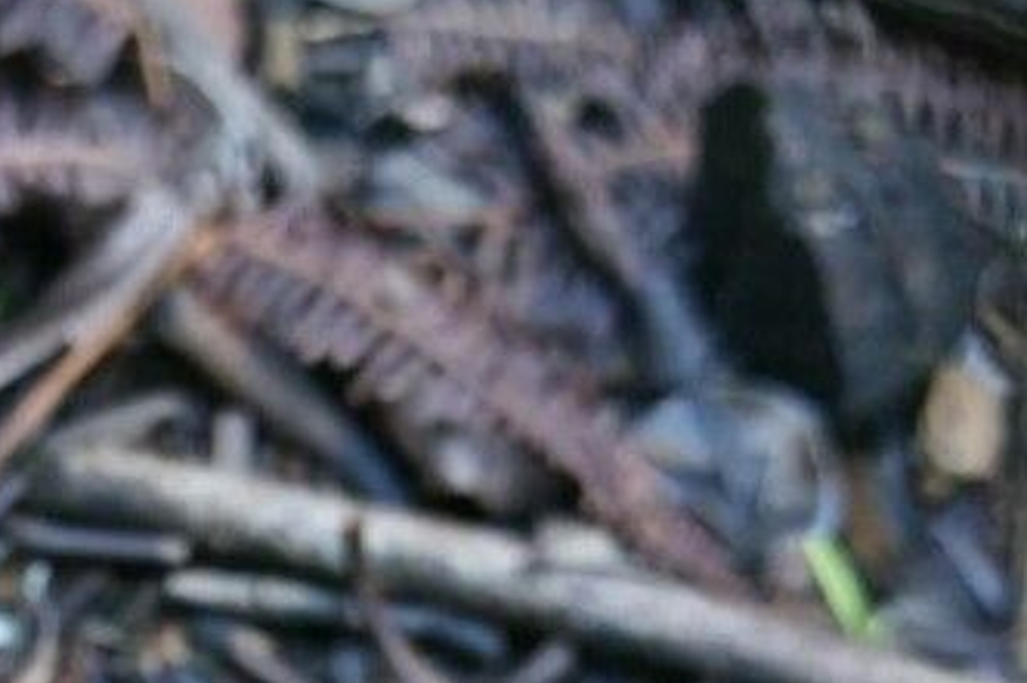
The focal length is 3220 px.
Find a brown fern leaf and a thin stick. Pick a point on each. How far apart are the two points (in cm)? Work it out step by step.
Brown fern leaf: at (446, 366), depth: about 30.2 cm
Thin stick: at (85, 335), depth: about 31.1 cm
Gap across the image: about 3.4 cm
Depth gap = 31.1 - 30.2 = 0.9 cm
Total distance = sqrt(gap across the image^2 + depth gap^2) = sqrt(3.4^2 + 0.9^2) = 3.5 cm
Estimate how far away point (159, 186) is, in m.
0.32
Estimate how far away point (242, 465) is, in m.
0.31
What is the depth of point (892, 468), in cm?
30.9
